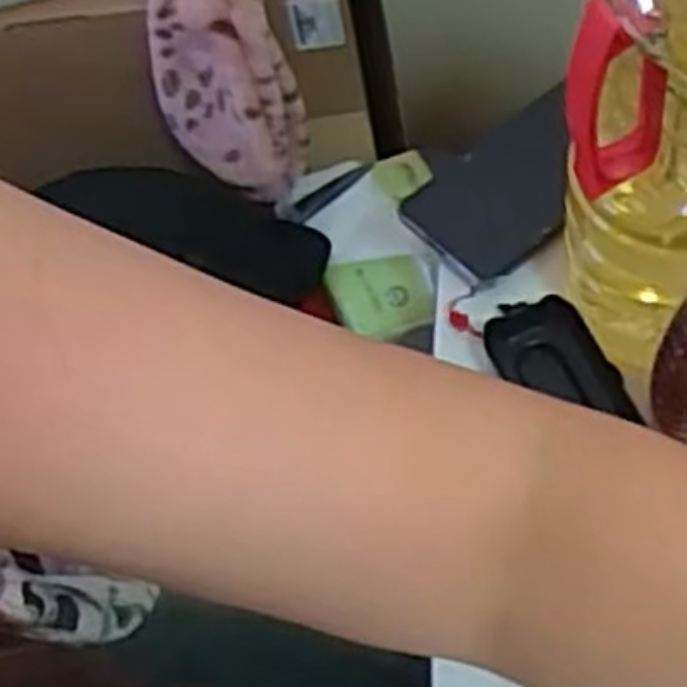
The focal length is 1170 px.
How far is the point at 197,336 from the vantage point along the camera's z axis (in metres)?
0.300

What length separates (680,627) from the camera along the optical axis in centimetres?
30.9

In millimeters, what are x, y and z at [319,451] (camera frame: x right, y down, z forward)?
(-6, 29, 313)

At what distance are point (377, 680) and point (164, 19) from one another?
393mm

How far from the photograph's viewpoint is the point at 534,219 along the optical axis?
63.9 centimetres

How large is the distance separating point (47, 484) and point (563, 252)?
15.99 inches

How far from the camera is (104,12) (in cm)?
71.1

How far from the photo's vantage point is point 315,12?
2.366 feet

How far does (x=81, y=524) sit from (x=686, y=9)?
0.351 meters

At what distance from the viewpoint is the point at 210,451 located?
29.7 centimetres

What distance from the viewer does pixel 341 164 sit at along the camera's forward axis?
0.803m

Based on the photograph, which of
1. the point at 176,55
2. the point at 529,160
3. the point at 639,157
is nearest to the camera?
the point at 639,157

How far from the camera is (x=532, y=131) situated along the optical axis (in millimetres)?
650

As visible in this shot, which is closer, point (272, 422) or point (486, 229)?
point (272, 422)

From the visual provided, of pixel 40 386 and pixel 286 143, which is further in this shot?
pixel 286 143

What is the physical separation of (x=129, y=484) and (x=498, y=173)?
0.410 metres

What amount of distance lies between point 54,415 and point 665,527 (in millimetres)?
163

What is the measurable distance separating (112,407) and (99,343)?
0.051 feet

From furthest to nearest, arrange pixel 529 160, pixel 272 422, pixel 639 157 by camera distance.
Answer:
1. pixel 529 160
2. pixel 639 157
3. pixel 272 422

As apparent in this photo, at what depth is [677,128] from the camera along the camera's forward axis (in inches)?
20.00

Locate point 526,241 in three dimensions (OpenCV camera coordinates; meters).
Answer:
(0.100, -0.056, 0.638)

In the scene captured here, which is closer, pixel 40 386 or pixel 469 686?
pixel 40 386

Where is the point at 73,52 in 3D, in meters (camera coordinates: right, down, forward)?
(-0.165, -0.179, 0.729)
